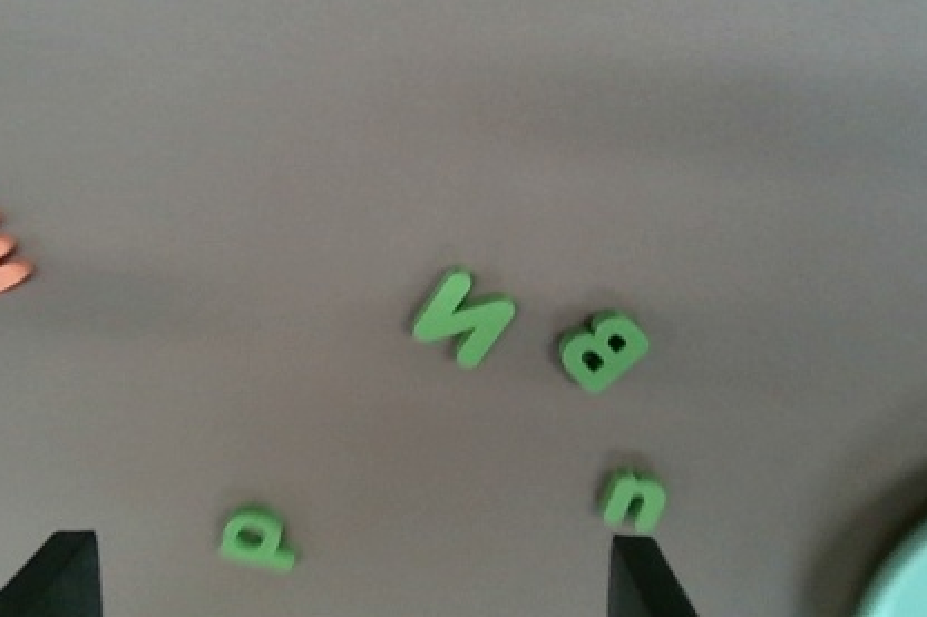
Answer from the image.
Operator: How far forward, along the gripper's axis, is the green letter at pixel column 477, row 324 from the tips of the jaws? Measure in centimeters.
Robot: 17.5 centimeters
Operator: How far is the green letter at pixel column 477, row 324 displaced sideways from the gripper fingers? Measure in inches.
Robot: right 1.5 inches
